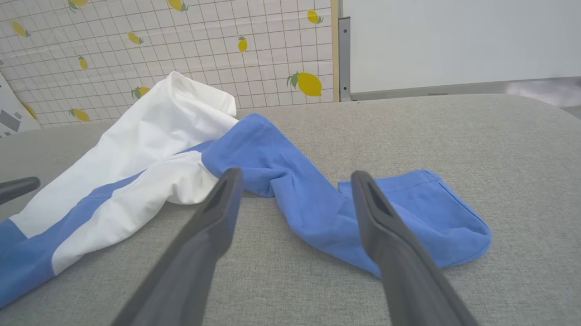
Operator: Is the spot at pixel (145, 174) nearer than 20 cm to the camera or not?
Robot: no
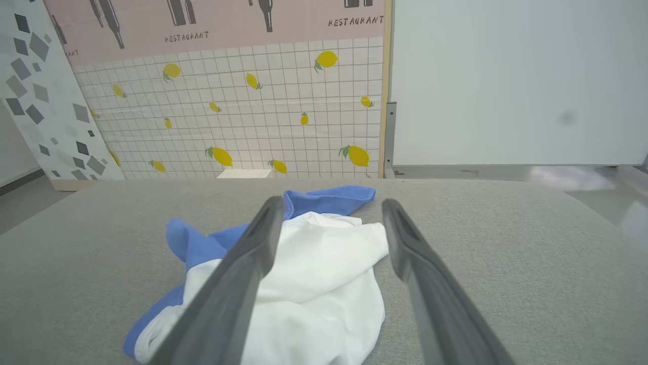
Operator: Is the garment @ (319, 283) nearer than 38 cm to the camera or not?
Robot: yes
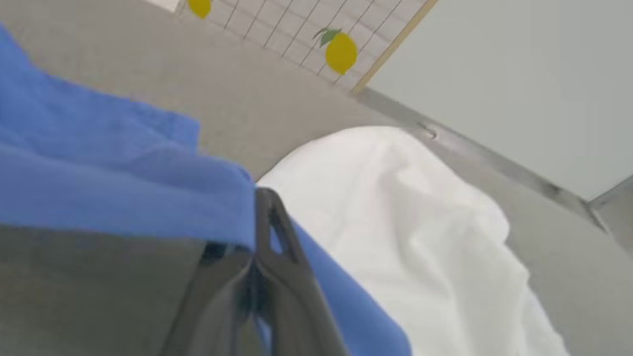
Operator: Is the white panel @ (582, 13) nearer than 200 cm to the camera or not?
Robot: yes
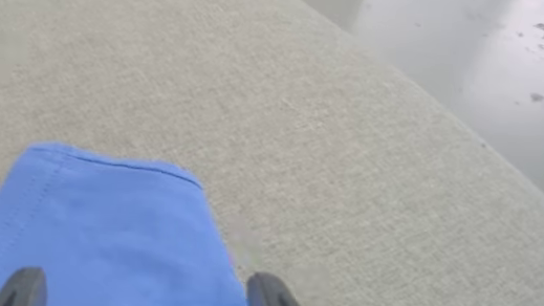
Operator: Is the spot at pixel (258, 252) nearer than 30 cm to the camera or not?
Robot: yes
